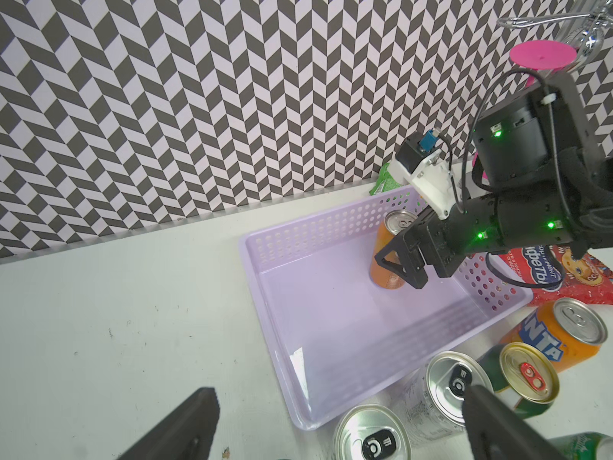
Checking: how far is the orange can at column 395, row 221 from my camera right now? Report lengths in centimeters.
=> Its depth is about 36.2 cm.
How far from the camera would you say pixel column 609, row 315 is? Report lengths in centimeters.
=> Pixel column 609, row 315 sits about 37.8 cm away.
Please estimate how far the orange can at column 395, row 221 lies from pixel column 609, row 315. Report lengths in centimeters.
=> Around 40.2 cm.
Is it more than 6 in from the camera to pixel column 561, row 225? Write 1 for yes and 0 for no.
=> 1
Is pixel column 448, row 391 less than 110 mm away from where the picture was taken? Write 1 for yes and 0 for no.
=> 0
